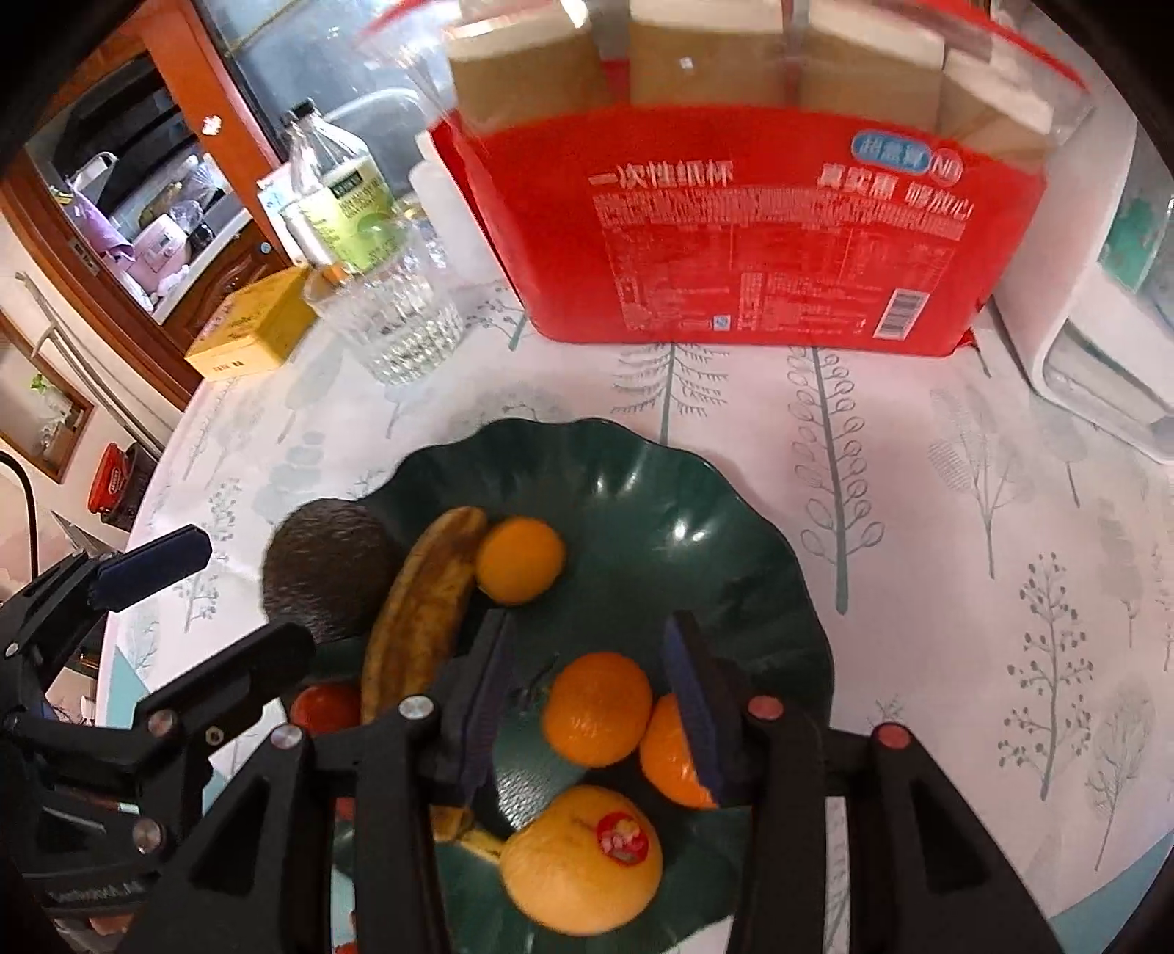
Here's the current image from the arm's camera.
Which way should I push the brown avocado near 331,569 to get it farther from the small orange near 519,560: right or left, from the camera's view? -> Left.
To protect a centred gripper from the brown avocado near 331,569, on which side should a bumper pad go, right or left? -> Left.
